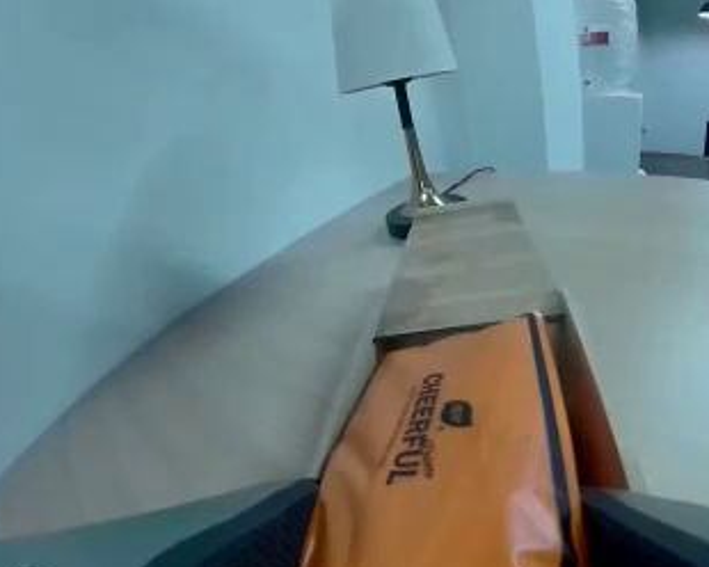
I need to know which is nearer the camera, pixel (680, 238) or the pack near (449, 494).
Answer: The pack near (449, 494).
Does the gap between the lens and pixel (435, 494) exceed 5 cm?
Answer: Yes.
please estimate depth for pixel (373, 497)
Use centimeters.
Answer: 8.9 cm.
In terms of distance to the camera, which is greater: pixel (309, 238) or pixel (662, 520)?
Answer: Pixel (309, 238).
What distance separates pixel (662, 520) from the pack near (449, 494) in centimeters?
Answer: 5.5 cm.
